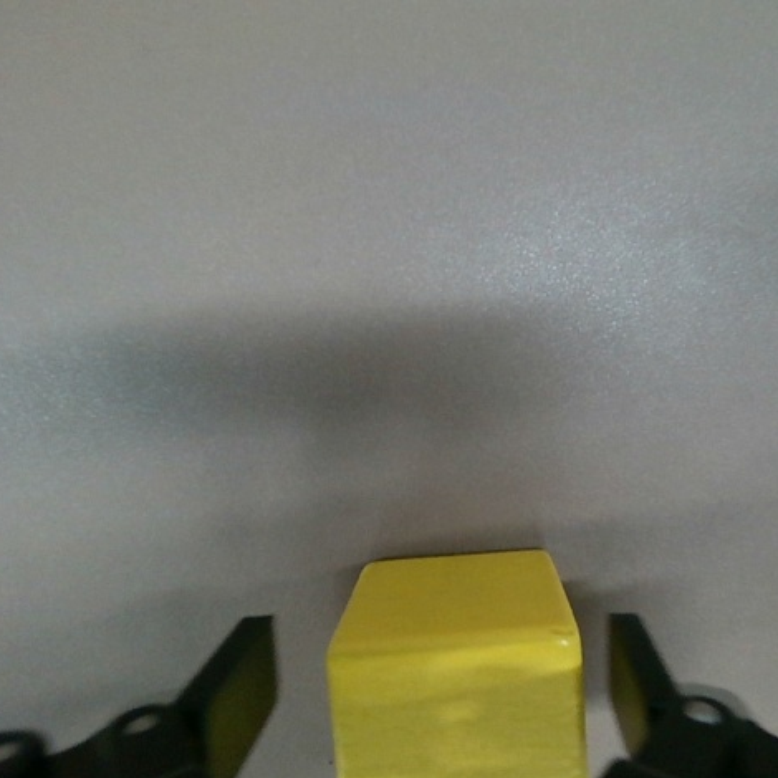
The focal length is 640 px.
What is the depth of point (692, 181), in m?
0.162
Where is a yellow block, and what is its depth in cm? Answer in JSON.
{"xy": [456, 657], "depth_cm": 12.4}
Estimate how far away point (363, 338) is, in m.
0.164
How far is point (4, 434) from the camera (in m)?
0.164
